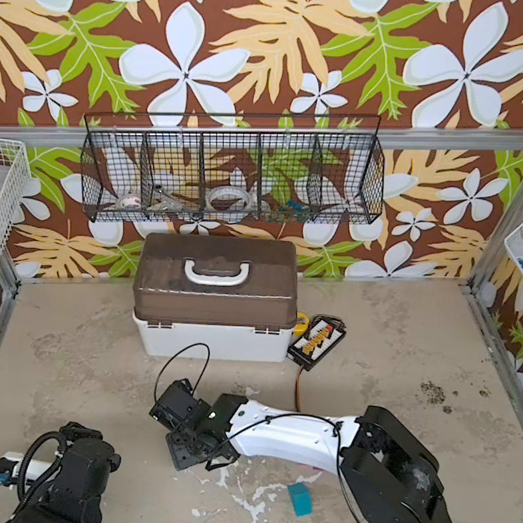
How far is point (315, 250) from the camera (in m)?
1.20
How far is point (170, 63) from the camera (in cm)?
85.4
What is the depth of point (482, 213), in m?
1.11
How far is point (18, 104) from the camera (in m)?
0.92
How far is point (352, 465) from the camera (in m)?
0.52
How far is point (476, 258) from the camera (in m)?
1.22
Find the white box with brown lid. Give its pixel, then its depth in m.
(195, 296), 0.908 m
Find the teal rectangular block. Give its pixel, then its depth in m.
(301, 498), 0.878 m
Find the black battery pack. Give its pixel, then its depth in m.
(324, 333), 1.107 m
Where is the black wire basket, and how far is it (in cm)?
(146, 166), 98.0 cm
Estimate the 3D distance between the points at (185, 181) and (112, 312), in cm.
35.8
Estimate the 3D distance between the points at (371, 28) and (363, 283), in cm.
57.2
